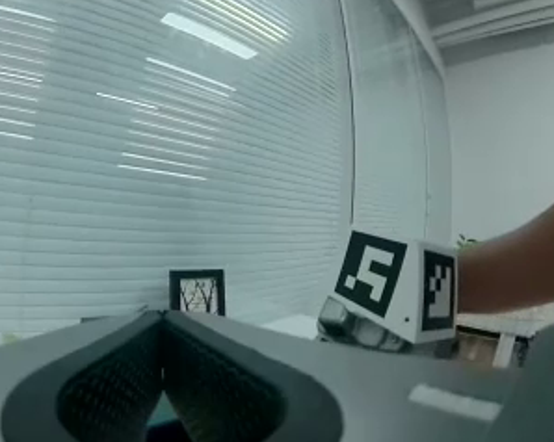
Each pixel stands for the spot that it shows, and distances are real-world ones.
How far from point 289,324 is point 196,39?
2.326 ft

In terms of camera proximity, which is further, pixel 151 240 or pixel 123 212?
pixel 151 240

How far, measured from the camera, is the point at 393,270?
20.5 centimetres

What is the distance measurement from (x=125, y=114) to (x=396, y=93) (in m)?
1.418

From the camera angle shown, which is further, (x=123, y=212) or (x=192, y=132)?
(x=192, y=132)

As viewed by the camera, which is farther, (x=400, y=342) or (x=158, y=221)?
(x=158, y=221)

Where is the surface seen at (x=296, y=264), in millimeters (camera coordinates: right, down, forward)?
(55, 119, 802)

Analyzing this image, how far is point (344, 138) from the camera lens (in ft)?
3.173

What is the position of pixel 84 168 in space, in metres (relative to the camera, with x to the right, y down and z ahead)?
(-0.298, -0.079, 0.363)

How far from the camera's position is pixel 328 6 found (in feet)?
3.001

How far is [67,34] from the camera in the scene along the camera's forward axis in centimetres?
30.3

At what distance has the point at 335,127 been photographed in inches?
36.16

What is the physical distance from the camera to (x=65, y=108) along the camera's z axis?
1.066ft

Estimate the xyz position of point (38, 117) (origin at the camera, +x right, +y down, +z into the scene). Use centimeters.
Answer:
(-34.7, -15.1, 29.3)

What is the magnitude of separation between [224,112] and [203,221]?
0.795ft

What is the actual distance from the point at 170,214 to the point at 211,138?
0.183 metres

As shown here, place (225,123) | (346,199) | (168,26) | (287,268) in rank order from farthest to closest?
(346,199)
(287,268)
(225,123)
(168,26)

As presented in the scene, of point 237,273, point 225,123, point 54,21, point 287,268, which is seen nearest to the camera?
point 54,21

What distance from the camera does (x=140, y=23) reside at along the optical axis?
401mm

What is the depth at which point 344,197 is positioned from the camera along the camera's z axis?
0.981m

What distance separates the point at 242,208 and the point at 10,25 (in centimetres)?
58.0

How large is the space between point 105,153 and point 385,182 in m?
1.135

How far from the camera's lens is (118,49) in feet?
1.235
